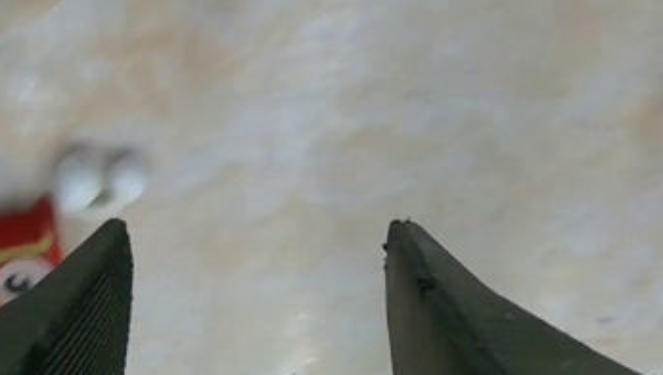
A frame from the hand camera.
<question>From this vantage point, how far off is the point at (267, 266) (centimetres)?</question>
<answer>30.2</answer>
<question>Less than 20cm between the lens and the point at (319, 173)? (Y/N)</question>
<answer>N</answer>
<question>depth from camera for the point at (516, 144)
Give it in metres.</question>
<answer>0.320</answer>
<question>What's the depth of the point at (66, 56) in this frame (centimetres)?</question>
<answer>23.8</answer>
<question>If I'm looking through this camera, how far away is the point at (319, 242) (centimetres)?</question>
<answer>30.5</answer>
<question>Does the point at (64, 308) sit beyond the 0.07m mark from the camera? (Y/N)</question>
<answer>Y</answer>
